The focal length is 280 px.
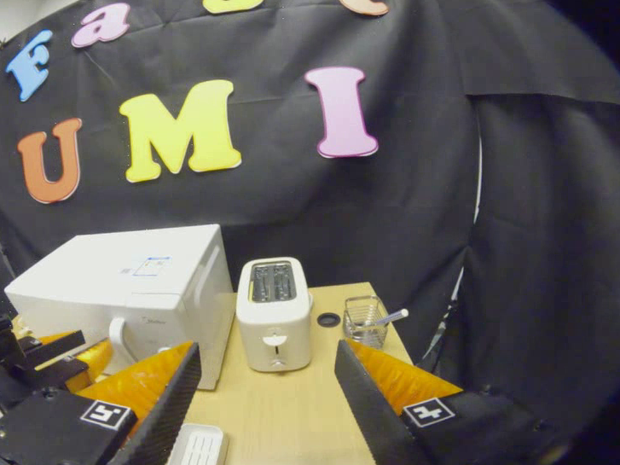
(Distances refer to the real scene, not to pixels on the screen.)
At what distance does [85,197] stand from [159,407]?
2.739 ft

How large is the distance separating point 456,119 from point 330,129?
1.410 feet

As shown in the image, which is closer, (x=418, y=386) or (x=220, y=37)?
(x=418, y=386)

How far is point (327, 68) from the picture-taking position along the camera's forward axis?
0.639 metres

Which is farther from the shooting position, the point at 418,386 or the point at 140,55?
the point at 140,55

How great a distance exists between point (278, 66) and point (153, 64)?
375mm

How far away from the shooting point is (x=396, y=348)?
0.484 m

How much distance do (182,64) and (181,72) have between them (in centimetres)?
3.4

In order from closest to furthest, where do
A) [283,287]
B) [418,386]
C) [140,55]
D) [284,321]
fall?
[418,386]
[284,321]
[283,287]
[140,55]

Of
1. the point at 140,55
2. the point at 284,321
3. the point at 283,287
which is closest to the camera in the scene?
the point at 284,321

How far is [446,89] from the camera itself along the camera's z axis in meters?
0.678

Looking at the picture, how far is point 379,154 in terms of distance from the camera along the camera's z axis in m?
0.727

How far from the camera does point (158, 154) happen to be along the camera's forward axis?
0.662 meters

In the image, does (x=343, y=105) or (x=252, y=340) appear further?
(x=343, y=105)

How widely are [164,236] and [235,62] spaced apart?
586mm

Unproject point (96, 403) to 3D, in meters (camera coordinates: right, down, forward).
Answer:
(-0.067, 0.066, 0.052)

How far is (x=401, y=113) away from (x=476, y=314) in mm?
781

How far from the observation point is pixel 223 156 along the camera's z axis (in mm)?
688

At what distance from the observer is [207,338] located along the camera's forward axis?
0.383 m

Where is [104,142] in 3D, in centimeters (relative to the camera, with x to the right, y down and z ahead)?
(-58.7, -31.4, 59.5)

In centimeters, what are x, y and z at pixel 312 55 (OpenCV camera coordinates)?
(3.8, -57.2, 63.2)

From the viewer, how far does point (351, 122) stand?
692mm

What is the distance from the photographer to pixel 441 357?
1.002m
